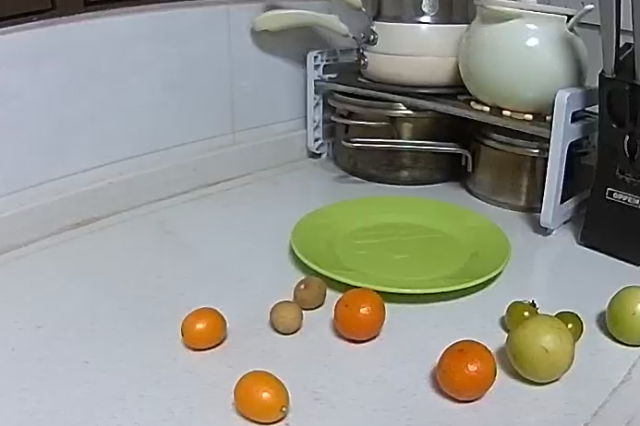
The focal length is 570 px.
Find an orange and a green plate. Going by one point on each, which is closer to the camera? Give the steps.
Orange: at (466, 365), depth ≈ 36.8 cm
Green plate: at (390, 244), depth ≈ 59.0 cm
Depths: 36.8 < 59.0
Closer to the camera: orange
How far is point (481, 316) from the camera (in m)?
0.473
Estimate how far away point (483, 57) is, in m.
0.588
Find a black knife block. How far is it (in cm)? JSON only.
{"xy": [631, 211], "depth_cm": 54.4}
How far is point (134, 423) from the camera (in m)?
0.361
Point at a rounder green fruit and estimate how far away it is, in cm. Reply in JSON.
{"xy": [631, 319], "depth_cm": 41.4}
